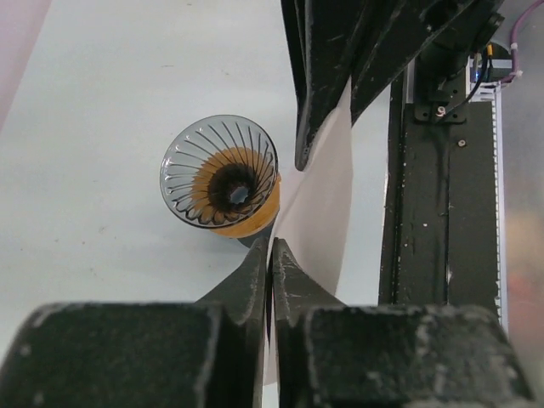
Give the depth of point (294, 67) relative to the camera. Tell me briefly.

The distance between the lens and point (294, 67) is 5.9 inches.

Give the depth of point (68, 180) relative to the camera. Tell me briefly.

The distance between the lens and point (68, 180) is 22.2 inches.

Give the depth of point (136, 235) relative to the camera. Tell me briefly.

The distance between the lens and point (136, 235) is 20.2 inches.

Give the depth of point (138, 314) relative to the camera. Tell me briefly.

The distance between the lens and point (138, 314) is 1.3 inches.

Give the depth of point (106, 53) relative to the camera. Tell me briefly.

The distance between the lens and point (106, 53) is 24.9 inches.

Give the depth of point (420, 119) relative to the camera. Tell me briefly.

The distance between the lens and point (420, 119) is 18.8 inches.

